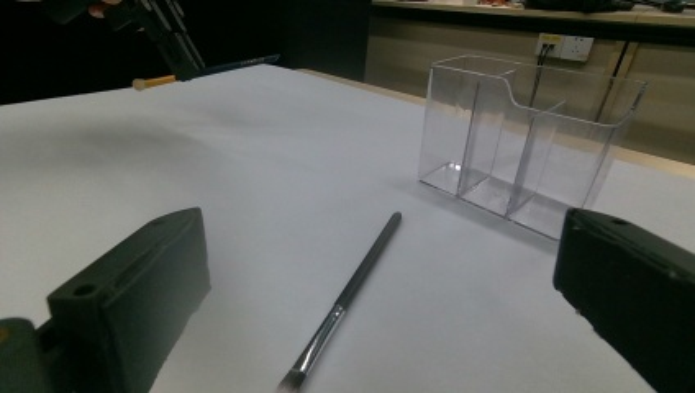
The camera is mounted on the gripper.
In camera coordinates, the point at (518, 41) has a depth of 1378 millimetres.
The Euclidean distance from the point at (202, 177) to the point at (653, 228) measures 360 millimetres.
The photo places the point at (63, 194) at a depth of 293 millimetres.
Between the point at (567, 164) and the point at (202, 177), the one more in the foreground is the point at (567, 164).
